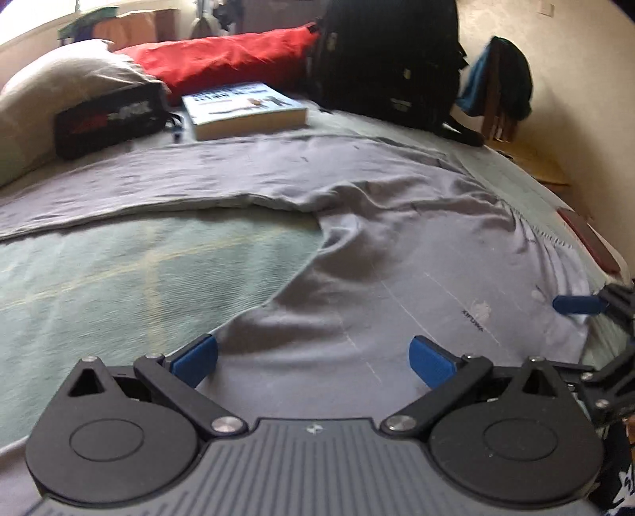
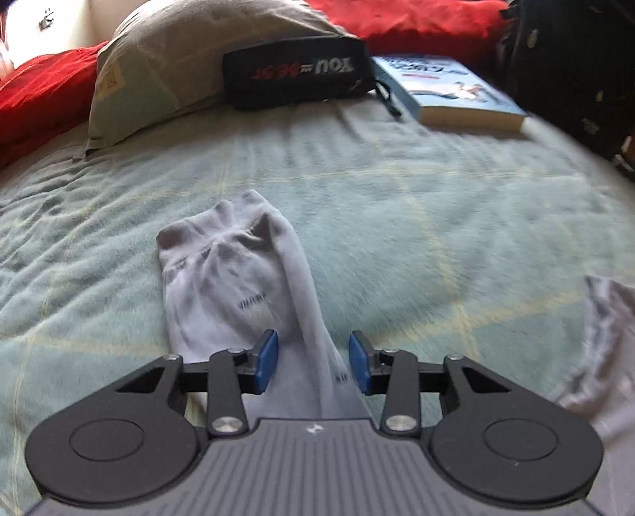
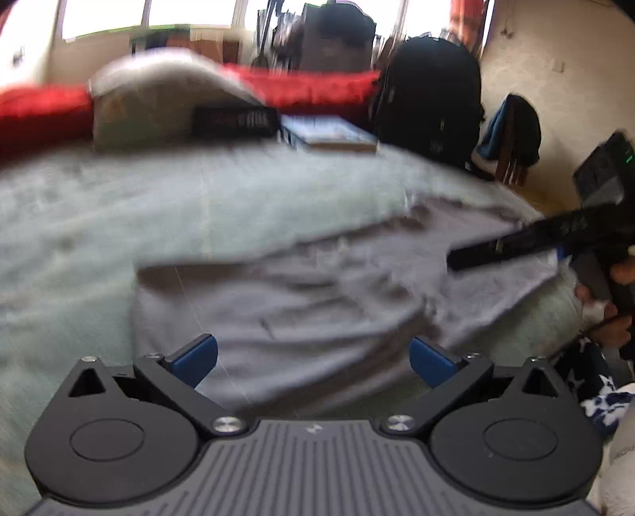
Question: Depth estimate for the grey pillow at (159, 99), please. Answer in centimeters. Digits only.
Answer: 52.0

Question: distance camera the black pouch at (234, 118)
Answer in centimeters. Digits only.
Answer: 58.6

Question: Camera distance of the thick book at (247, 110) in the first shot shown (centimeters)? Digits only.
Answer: 42.1

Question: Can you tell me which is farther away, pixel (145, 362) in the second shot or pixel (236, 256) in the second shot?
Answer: pixel (236, 256) in the second shot

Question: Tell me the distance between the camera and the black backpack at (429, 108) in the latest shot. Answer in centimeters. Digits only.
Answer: 73.3

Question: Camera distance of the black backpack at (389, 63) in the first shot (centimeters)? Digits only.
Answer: 49.8

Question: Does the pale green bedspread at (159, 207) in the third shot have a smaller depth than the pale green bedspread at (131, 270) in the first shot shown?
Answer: Nope

